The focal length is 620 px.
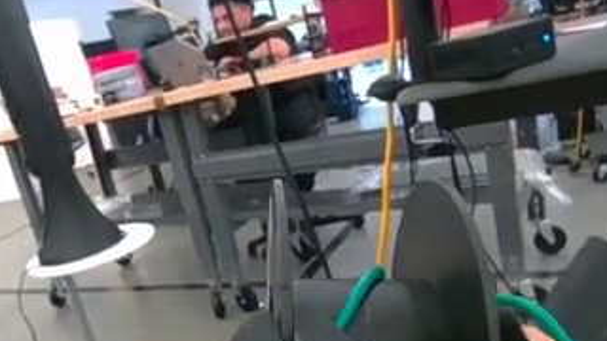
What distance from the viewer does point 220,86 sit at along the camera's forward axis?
2.290 metres

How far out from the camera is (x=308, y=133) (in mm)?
2640

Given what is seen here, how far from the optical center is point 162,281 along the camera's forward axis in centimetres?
316.3

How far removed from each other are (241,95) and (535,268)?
1.339 meters

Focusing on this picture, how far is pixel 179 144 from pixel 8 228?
2.898m

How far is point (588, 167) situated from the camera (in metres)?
3.435

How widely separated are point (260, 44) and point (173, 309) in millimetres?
1249

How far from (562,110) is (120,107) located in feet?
6.697

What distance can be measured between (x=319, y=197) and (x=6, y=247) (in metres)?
2.797

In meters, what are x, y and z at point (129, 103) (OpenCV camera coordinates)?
(-0.715, -0.275, 2.487)

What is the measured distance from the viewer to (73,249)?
5.452 feet

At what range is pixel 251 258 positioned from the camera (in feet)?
9.807

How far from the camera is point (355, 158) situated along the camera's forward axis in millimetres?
2145

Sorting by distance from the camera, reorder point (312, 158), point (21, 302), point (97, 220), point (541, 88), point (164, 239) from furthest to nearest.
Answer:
point (164, 239)
point (21, 302)
point (312, 158)
point (97, 220)
point (541, 88)

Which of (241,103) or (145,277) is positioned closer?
(241,103)

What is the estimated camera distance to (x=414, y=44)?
0.901 m

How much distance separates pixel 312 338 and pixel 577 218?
2.996 meters

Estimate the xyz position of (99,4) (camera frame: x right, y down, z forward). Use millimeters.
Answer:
(-1727, -1396, 5149)

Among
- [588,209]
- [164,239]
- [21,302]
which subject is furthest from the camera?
[164,239]

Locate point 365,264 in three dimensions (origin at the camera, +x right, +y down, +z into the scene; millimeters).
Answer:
(267, 424, 2779)

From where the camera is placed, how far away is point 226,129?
8.686 feet

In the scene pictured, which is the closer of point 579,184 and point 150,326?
point 150,326
